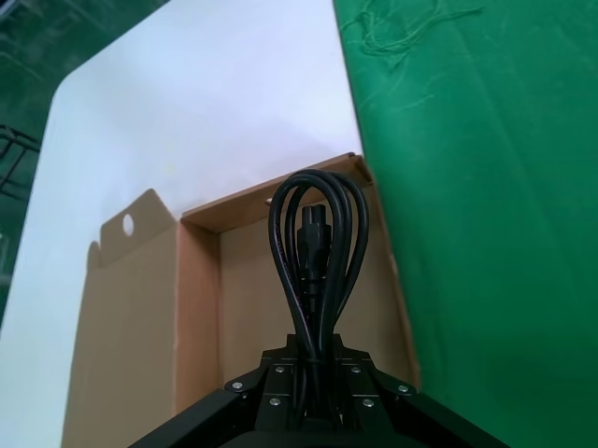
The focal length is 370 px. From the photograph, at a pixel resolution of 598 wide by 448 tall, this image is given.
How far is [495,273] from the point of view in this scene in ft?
0.785

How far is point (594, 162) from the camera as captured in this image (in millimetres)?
230

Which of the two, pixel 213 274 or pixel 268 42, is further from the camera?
pixel 268 42

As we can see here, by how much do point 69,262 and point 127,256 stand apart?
0.149 metres

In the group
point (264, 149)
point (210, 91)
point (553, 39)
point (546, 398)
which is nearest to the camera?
point (546, 398)

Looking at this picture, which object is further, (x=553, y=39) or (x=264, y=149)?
(x=264, y=149)

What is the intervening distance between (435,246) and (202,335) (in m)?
0.195

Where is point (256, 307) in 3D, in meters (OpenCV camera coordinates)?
(-0.033, 0.071, 0.306)

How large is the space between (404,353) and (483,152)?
15.4cm

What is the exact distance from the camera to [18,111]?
255.7 cm

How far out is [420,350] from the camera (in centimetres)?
24.5

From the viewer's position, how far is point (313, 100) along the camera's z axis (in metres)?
0.339

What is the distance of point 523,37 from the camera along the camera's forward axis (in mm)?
273

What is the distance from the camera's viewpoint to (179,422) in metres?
0.092

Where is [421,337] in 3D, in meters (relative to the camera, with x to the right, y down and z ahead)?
(0.085, 0.078, 0.247)

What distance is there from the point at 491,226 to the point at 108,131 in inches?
18.60

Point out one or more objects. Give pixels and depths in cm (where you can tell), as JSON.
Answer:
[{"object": "box floor", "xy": [248, 309], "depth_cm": 30.9}, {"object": "cord", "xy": [318, 253]}]

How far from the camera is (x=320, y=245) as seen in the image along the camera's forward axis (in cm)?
15.0
